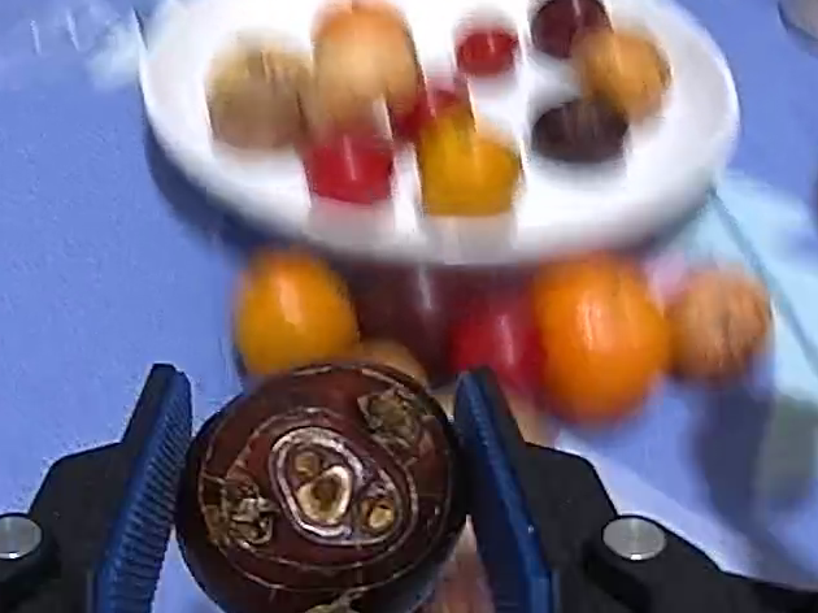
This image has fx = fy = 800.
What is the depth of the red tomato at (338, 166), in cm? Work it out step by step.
Real span ≈ 3.1 cm
Edge pixels: (304, 164), (393, 170)
Span in the image = √((393 − 304)² + (170 − 164)²) = 89 px
Distance from the camera = focal length × real span / span in the image = 800 × 3.1 / 89 = 27.9 cm
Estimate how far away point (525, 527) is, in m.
0.082
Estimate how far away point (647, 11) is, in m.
0.375
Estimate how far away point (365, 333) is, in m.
0.236
